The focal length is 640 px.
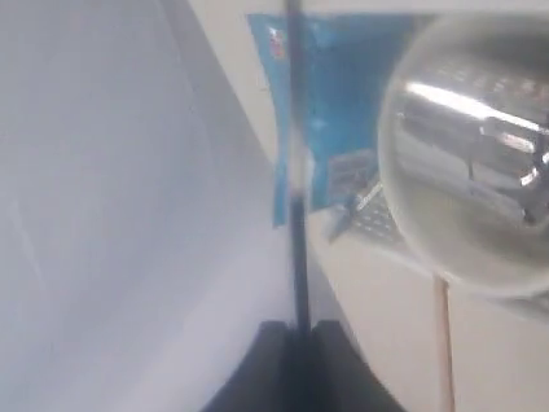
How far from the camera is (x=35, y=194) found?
82.5cm

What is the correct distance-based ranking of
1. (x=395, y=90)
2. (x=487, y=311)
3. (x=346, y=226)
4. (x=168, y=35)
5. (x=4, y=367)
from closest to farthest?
1. (x=395, y=90)
2. (x=346, y=226)
3. (x=487, y=311)
4. (x=4, y=367)
5. (x=168, y=35)

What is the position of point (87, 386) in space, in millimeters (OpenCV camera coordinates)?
(-237, 230, 827)

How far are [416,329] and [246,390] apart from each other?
52.7 centimetres

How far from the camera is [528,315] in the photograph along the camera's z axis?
11.84 inches

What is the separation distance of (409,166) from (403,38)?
0.245ft

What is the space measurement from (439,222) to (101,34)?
2.319 feet

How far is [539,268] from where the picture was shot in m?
0.267

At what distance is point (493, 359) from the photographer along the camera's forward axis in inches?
19.94

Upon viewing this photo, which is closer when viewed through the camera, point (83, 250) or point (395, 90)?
point (395, 90)

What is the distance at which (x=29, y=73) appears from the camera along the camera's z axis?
843 millimetres

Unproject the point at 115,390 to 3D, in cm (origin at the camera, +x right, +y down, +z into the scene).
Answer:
(-20.6, 24.0, 84.4)

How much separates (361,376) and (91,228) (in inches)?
31.54

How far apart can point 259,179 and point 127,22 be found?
0.295 meters

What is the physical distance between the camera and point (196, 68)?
0.968 m

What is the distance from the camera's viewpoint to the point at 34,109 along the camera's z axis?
84.0cm

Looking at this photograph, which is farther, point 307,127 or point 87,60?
point 87,60

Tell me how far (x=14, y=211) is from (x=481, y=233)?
2.150 feet

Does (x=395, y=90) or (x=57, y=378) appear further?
(x=57, y=378)

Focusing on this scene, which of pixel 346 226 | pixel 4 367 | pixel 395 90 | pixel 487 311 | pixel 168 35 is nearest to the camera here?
pixel 395 90

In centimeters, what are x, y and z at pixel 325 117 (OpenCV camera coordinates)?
(2.8, -4.8, 34.4)

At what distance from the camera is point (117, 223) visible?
87.1 centimetres

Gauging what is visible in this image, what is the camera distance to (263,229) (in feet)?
3.229
